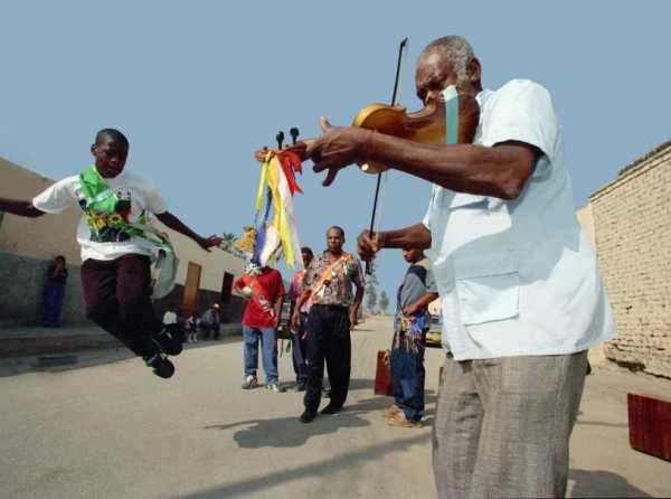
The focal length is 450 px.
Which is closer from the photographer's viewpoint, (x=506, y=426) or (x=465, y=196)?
(x=506, y=426)

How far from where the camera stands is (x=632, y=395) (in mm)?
4195

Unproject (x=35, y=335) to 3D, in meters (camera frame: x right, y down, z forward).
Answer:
(-5.31, 1.51, 7.97)

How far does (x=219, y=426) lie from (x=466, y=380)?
9.96 feet

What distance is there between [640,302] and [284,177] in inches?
421

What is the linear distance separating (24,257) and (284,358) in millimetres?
6141

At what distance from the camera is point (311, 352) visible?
4836mm

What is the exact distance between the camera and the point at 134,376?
641cm

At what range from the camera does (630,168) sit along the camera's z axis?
10.9 m

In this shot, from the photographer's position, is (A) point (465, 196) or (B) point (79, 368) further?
(B) point (79, 368)

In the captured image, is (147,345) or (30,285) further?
(30,285)

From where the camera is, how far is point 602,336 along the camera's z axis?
1.37 m

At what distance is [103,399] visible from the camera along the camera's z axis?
474 cm

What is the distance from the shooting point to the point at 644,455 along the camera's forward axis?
395 centimetres

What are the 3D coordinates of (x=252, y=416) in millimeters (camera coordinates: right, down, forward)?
(-829, 1664, 4484)

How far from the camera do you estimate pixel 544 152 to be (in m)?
1.30

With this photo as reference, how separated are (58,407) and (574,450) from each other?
4.71 metres

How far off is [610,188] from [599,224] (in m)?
1.07

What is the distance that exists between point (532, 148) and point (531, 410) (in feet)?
2.44

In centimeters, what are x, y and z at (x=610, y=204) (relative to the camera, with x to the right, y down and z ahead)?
(730, -120, 1198)

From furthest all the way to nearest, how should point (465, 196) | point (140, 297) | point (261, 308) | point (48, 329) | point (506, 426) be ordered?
point (48, 329) → point (261, 308) → point (140, 297) → point (465, 196) → point (506, 426)

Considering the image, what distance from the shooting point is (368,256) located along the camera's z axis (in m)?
2.61

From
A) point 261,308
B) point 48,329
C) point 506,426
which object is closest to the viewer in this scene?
point 506,426
